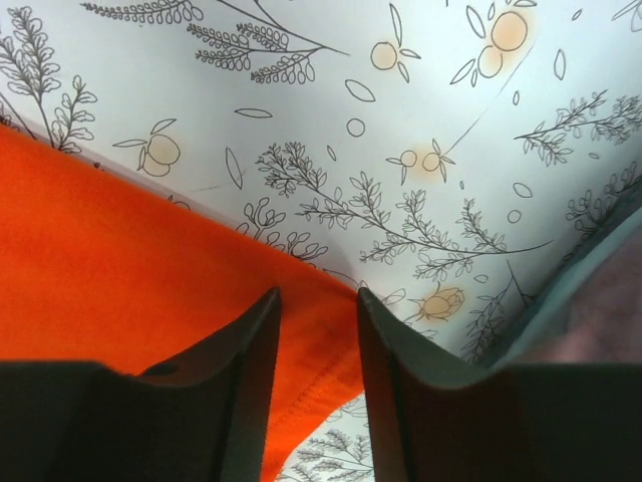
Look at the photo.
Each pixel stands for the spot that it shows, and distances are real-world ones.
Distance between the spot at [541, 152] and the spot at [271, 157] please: 10.2 cm
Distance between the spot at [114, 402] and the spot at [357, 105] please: 11.1 cm
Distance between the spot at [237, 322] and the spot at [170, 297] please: 4.5 cm
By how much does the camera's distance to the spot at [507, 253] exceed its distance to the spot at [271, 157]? 4.1 cm
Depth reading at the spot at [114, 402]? 4.0 cm
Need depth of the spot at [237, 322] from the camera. 10.6 cm
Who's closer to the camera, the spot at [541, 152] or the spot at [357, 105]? the spot at [357, 105]
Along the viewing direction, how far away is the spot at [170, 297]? 13.9 cm
